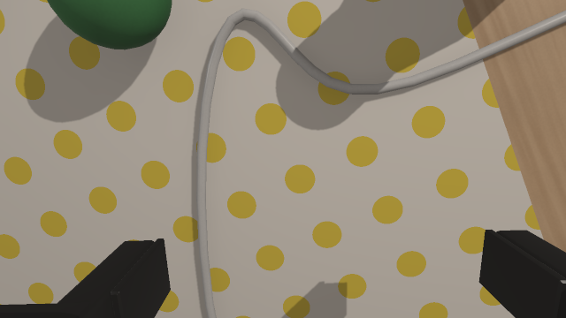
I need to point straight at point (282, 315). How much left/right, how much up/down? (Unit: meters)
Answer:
Left: 0.01 metres, down: 0.06 metres.
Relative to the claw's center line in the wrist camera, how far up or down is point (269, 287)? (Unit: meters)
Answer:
Down: 0.04 metres.
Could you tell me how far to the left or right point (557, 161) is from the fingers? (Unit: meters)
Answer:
Right: 0.11 metres.
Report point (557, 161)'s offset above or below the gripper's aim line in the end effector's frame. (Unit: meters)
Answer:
Up: 0.02 metres.
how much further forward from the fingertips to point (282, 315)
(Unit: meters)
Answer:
0.05 metres.
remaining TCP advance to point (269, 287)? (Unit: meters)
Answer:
0.05 metres.
